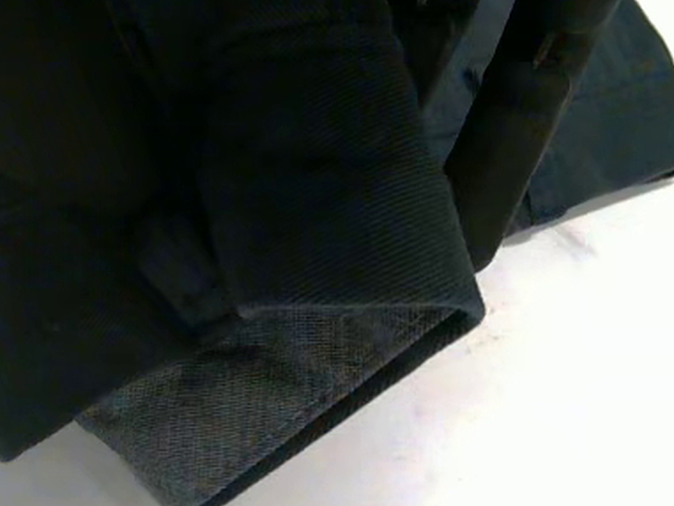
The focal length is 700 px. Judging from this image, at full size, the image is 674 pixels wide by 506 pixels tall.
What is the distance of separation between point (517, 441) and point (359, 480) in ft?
0.188

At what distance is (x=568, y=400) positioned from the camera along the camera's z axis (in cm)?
22.7

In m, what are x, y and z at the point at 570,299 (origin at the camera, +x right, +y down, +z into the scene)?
(0.077, 0.016, 0.246)

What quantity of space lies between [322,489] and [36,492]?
66 millimetres

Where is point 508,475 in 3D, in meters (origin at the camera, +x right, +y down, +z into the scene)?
(0.047, 0.062, 0.202)

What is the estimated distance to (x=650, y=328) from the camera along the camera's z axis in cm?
26.5

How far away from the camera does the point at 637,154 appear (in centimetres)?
29.0

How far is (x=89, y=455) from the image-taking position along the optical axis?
14.0 cm

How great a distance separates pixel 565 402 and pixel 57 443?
0.506 feet

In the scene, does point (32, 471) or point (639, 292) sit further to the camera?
point (639, 292)

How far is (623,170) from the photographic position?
0.928ft

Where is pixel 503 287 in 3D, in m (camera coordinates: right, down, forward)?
(0.052, 0.011, 0.230)

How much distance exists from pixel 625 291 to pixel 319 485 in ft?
0.499

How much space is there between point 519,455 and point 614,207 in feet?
0.391

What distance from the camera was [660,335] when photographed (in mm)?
267

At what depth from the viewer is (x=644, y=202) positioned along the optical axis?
296mm

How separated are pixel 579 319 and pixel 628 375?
2.6 cm

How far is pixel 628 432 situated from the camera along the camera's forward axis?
0.237 meters

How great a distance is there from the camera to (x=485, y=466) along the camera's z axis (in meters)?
0.198
